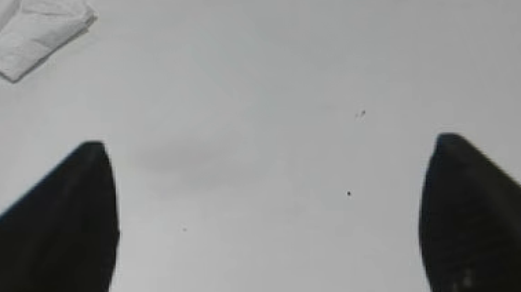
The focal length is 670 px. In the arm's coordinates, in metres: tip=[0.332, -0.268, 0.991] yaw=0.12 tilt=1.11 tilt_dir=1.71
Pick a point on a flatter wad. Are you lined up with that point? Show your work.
Flatter wad: pixel (31, 28)
Where the gripper would land if lowered straight down: below the picture
Gap right in the picture ~ -0.146 m
Gap up in the picture ~ 0.214 m
Picture right, in the arm's axes = (cos(yaw), sin(yaw)) = (cos(0.12), sin(0.12)) = (0.993, 0.120)
Picture up, in the arm's axes = (-sin(yaw), cos(yaw)) = (-0.120, 0.993)
Move = gap right * picture right + gap up * picture up = -0.146 * (0.993, 0.120) + 0.214 * (-0.120, 0.993) = (-0.171, 0.195) m
Goal = tip + move = (0.332, -0.268) + (-0.171, 0.195) = (0.161, -0.073) m
Length of the move = sqrt((-0.171)**2 + 0.195**2) = 0.259 m
Lined up (within 0.02 m)? 0.259 >= 0.02, so no
